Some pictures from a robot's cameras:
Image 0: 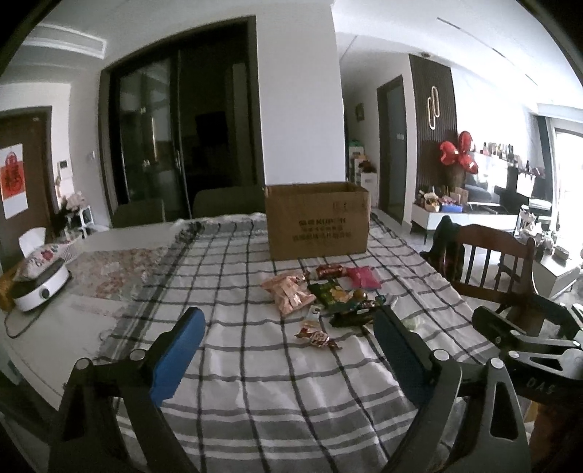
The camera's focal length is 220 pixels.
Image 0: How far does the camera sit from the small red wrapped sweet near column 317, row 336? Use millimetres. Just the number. 282
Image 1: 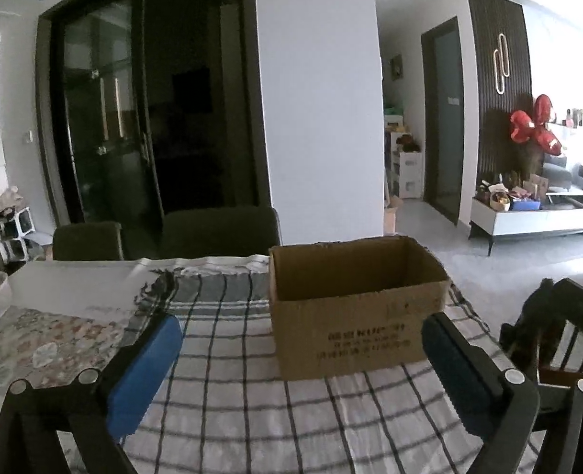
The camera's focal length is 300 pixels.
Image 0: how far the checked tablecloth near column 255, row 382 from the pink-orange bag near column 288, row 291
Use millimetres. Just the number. 160
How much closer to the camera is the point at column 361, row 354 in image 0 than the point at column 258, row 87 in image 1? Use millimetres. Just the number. 1040
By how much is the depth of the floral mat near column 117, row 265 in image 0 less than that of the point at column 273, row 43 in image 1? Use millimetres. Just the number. 669
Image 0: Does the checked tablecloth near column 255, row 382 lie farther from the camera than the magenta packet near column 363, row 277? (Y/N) N.
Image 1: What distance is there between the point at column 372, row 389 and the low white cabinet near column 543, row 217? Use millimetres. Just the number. 2580
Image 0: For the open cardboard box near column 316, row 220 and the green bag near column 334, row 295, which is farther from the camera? open cardboard box
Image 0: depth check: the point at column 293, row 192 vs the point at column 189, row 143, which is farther point at column 189, row 143
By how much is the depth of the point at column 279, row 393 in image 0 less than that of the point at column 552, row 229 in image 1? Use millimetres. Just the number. 1693
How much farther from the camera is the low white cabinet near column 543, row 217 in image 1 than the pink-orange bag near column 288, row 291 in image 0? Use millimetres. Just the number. 1498
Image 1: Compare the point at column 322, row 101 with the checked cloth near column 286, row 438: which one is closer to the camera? checked cloth near column 286, row 438
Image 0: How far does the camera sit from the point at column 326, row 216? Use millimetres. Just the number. 478
